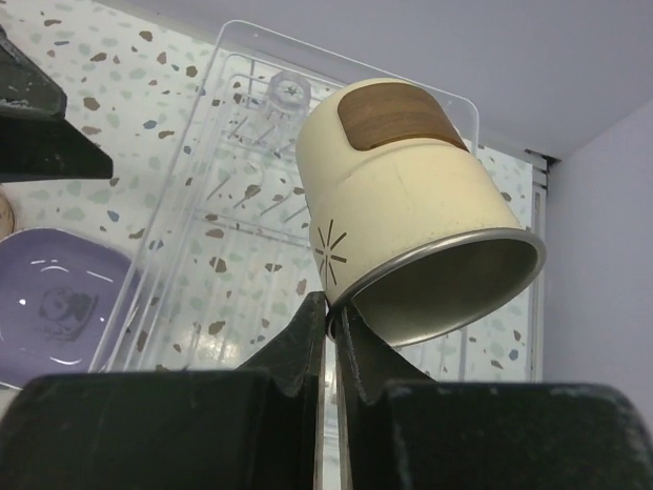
<question>Distance of the dish rack @ (x=252, y=195) from the lens?
Options: 51.2 cm | 102.1 cm</question>
<answer>51.2 cm</answer>
<question>Could you estimate how far the surface at (x=171, y=361) is from the camera?
Options: 42.4 cm | 63.4 cm | 141.9 cm | 94.9 cm</question>
<answer>42.4 cm</answer>
<question>In this picture, how far from the camera is the beige cup @ (x=410, y=205)?
Options: 18.5 cm | 11.9 cm</question>
<answer>11.9 cm</answer>
<question>What's the z-distance of the surface at (x=178, y=82) from the camera?
Options: 80.6 cm | 54.2 cm | 36.5 cm</question>
<answer>54.2 cm</answer>
